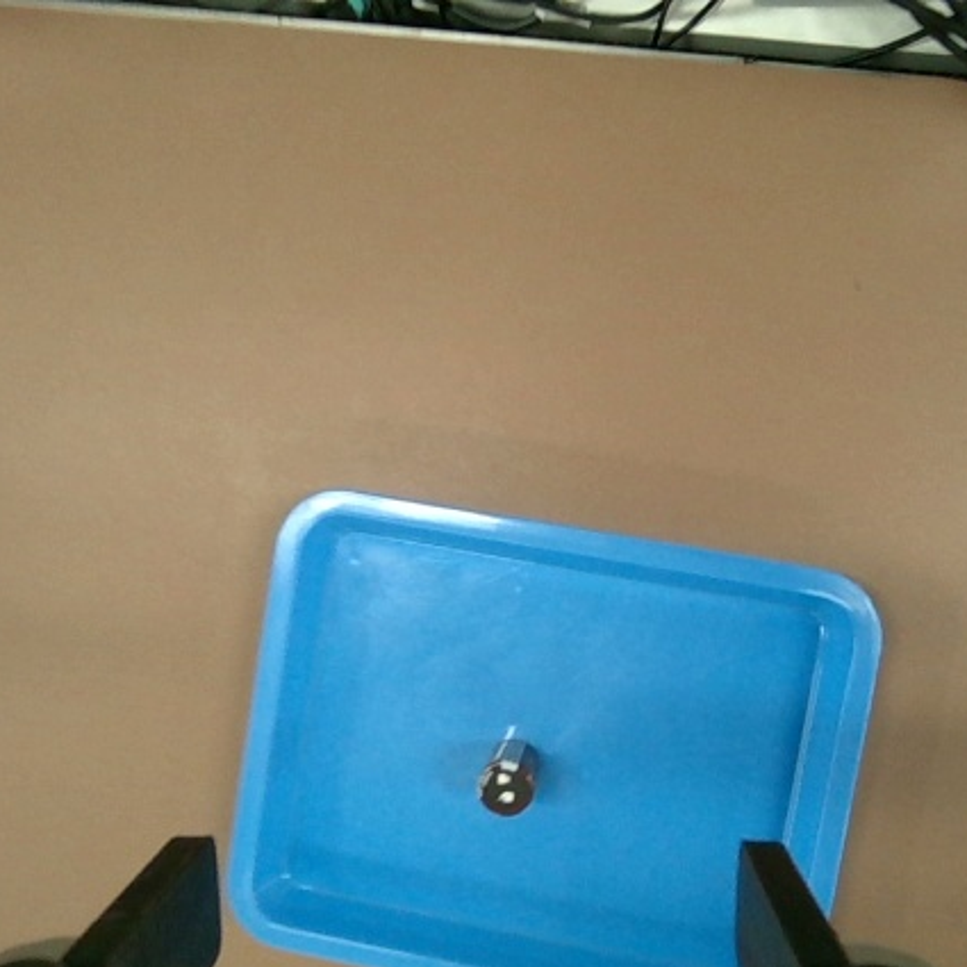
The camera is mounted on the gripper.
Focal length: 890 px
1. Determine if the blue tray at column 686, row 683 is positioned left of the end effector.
No.
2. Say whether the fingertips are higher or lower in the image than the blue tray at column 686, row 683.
The fingertips are lower in the image.
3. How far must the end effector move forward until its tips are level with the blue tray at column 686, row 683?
Looks like 0.337 metres.
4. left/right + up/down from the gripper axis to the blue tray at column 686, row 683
Go 0.097 metres right and 0.040 metres down.
